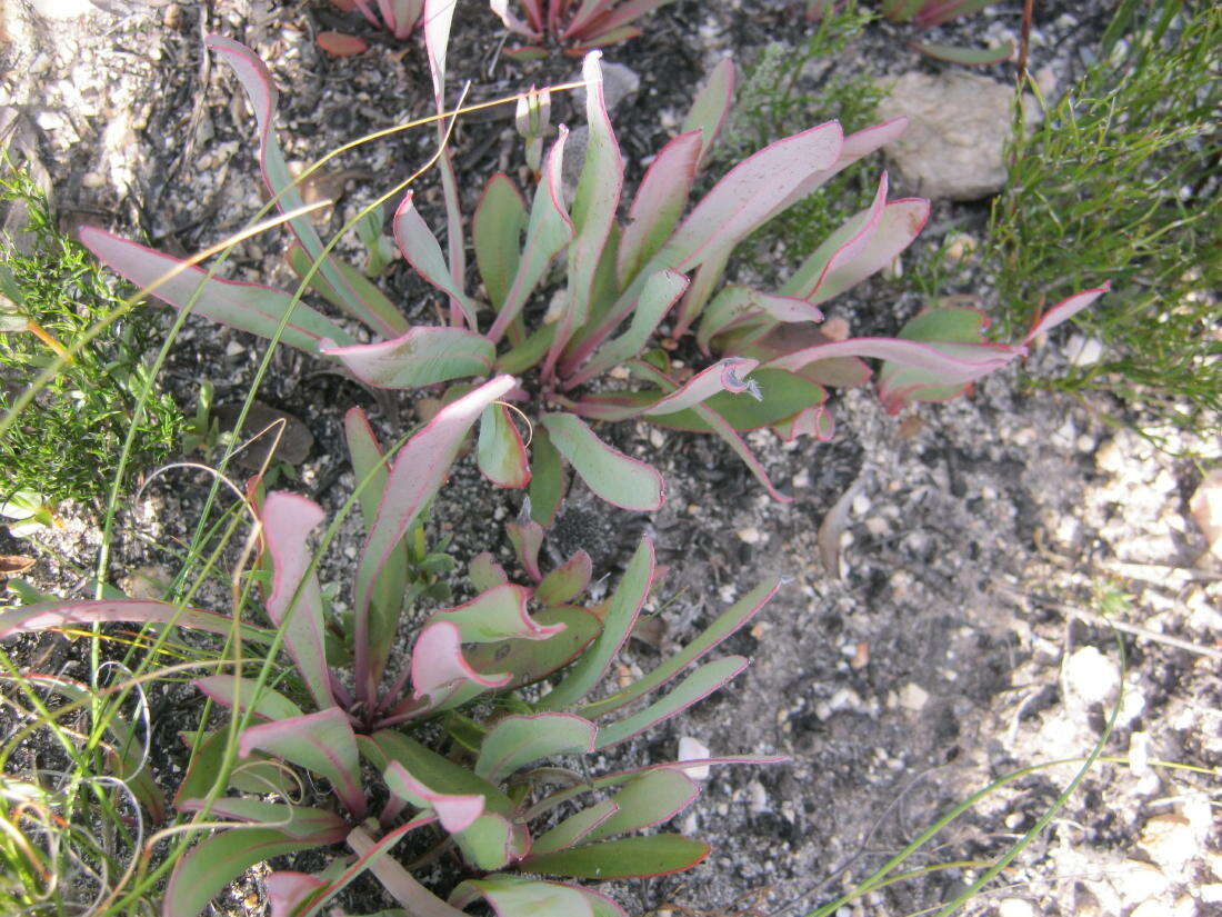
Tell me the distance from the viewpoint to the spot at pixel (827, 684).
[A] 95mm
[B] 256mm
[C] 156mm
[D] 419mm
D
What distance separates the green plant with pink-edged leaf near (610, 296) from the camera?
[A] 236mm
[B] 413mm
B
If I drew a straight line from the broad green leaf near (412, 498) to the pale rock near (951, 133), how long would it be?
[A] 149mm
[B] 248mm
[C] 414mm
B
